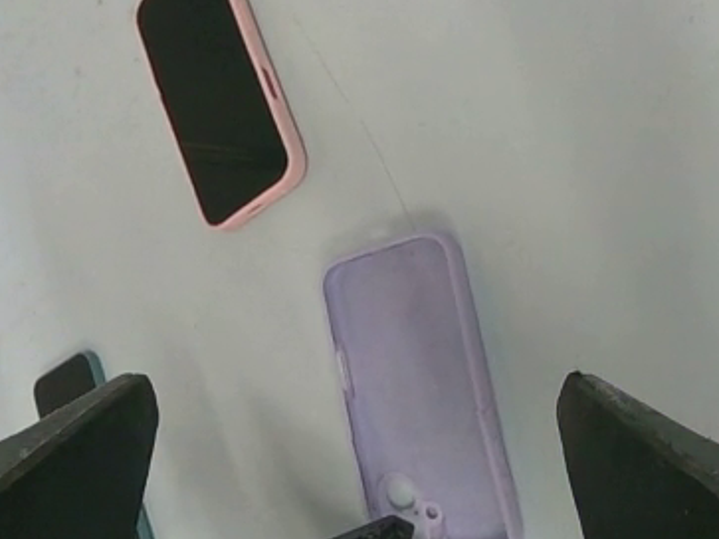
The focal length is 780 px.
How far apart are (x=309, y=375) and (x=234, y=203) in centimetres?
9.8

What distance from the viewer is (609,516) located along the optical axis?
121mm

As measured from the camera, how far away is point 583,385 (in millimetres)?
138

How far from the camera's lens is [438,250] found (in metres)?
0.351

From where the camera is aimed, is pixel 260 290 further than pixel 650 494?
Yes

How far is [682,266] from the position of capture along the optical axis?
0.290 metres

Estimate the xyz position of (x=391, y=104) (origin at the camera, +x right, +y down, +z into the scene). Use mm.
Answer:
(15, -77, 365)

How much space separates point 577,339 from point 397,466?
0.110 metres

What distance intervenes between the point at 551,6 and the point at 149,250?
0.270 meters

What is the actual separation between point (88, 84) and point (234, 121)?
0.483 feet

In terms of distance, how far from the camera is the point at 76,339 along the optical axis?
1.687 ft

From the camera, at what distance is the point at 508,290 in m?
0.332

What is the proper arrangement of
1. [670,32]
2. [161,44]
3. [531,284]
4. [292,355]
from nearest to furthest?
1. [670,32]
2. [531,284]
3. [292,355]
4. [161,44]

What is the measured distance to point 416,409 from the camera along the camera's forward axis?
1.181ft

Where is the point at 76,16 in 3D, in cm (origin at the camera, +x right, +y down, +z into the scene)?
(-18.2, -16.2, 50.3)

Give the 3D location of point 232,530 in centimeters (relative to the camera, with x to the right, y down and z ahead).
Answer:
(-7.2, 14.8, 43.2)

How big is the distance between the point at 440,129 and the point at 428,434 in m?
0.139

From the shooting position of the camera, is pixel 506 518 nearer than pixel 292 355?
Yes

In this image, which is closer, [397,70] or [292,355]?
[397,70]

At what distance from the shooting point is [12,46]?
548mm

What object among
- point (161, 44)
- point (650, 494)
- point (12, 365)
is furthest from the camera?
point (12, 365)

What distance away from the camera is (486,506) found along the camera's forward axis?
0.340 m

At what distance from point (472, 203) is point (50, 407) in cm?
34.4
